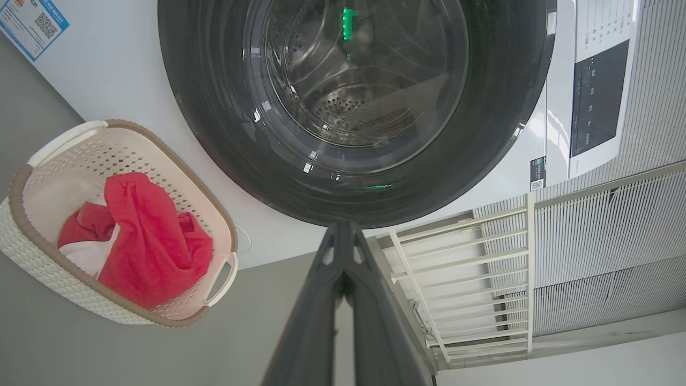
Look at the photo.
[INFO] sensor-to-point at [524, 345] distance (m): 2.54
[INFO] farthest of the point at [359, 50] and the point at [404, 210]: point at [404, 210]
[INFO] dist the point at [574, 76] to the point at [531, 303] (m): 2.43
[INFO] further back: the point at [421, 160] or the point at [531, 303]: point at [531, 303]
